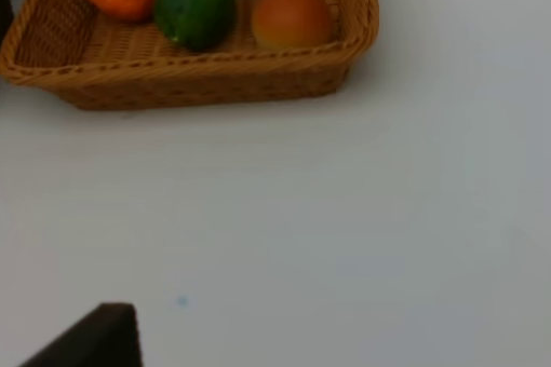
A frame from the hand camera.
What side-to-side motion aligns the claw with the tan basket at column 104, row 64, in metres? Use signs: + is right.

-0.174

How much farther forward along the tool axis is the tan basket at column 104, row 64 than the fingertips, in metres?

0.379

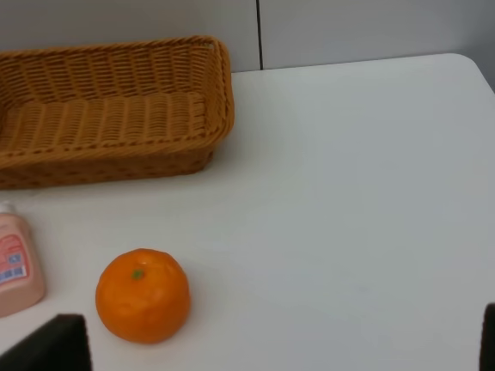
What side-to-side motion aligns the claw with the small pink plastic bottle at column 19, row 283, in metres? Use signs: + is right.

-0.204

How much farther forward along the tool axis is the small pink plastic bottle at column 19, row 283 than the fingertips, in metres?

0.268

